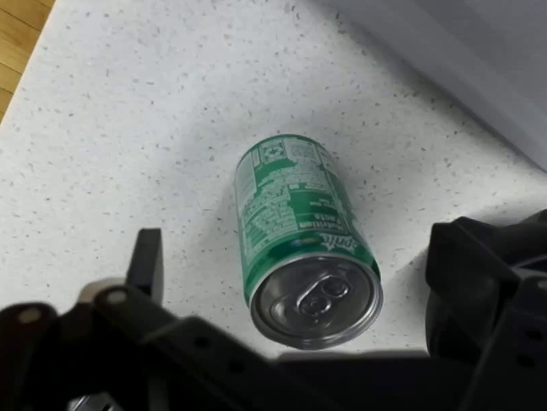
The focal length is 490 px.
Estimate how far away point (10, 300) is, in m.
0.351
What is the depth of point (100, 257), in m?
0.328
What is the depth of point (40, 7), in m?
1.087
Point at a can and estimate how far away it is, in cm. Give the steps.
Location: (311, 268)
Edge pixels: (241, 261), (356, 223)
Size in pixels = √((356 - 241)² + (261 - 223)²) = 121 px
Physical size ≈ 5.0 cm
Distance = focal length × physical size / size in pixels = 490 × 5.0 / 121 = 20.2 cm
